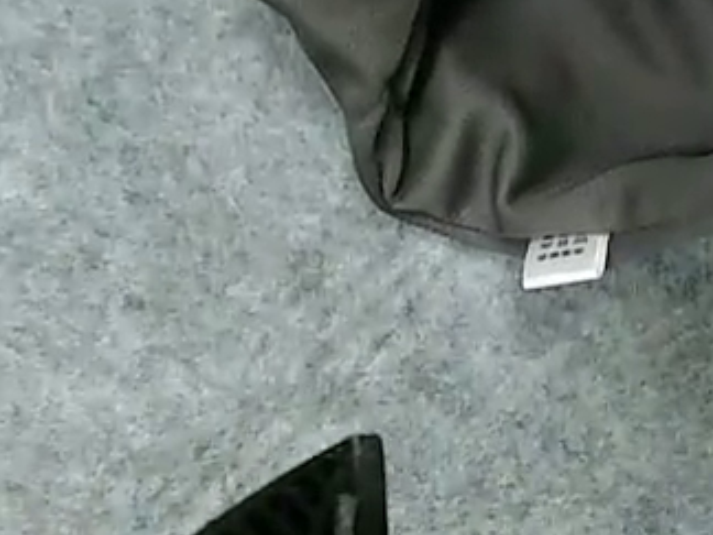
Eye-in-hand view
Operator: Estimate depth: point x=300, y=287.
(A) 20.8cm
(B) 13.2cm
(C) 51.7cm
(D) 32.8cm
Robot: (A)
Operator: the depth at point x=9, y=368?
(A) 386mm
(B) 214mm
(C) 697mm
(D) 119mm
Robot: (B)
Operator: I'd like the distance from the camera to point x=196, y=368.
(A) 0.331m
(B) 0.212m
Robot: (B)
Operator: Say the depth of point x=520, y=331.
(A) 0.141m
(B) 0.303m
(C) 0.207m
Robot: (C)
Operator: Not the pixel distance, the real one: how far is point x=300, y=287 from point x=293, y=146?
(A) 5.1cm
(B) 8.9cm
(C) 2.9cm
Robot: (C)
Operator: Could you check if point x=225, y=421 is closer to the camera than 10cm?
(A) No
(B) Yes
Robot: (A)
